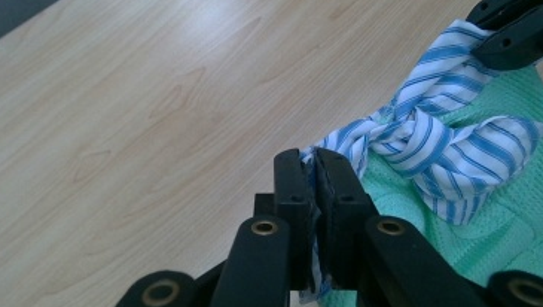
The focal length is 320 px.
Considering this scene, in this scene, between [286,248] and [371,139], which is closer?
[286,248]

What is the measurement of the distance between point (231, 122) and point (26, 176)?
0.152 meters

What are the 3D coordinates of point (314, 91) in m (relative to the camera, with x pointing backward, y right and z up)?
(-0.246, 0.033, 0.047)

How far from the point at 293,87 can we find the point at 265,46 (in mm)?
49

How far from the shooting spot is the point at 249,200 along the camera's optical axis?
0.688 feet

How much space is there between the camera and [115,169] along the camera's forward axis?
22.9 cm

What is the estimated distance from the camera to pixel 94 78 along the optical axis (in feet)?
0.889

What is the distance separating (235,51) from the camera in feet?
0.892

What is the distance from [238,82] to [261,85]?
1.8 cm

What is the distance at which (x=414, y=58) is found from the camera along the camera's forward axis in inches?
9.99

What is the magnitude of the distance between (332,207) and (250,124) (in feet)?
0.548

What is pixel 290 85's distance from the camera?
0.250 metres

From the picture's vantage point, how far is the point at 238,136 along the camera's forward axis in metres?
0.233

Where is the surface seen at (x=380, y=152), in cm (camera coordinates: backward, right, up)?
(-12.0, 4.0, 0.0)

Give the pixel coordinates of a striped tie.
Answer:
(433, 139)

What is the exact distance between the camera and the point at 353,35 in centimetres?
27.0

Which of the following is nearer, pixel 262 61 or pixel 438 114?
pixel 438 114

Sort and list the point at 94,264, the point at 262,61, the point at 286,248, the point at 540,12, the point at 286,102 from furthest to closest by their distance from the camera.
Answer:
the point at 262,61, the point at 286,102, the point at 94,264, the point at 540,12, the point at 286,248
